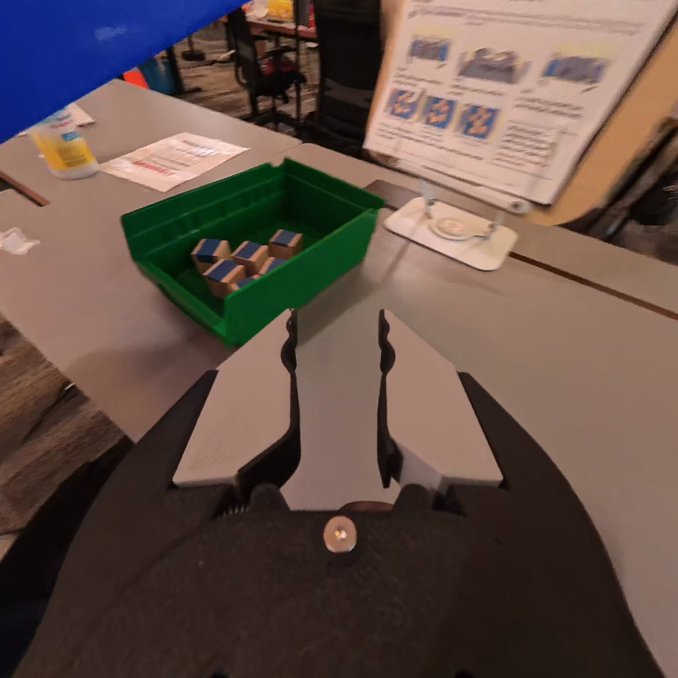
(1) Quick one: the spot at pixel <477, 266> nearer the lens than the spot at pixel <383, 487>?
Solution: no
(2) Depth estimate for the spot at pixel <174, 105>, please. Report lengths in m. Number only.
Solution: 0.933
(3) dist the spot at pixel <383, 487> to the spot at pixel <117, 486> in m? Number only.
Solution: 0.256
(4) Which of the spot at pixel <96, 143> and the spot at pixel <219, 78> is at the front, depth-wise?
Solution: spot at pixel <96, 143>
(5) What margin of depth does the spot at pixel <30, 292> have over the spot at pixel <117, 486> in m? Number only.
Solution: 0.341
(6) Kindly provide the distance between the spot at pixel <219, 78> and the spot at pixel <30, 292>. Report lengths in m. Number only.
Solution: 5.361
